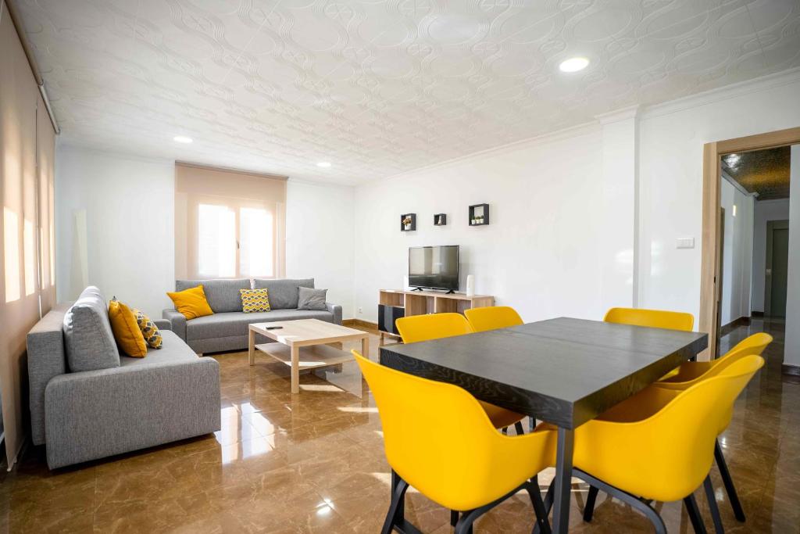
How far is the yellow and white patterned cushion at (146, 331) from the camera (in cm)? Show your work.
Edge pixels: (140, 311), (156, 349)
Physical span ≈ 31.2 cm
Span in pixels = sqrt((156 - 140)^2 + (349 - 311)^2) = 41 px
Focal length ≈ 400 px
Depth = focal length * physical span / span in pixels = 400 * 31.2 / 41 = 304.4 cm
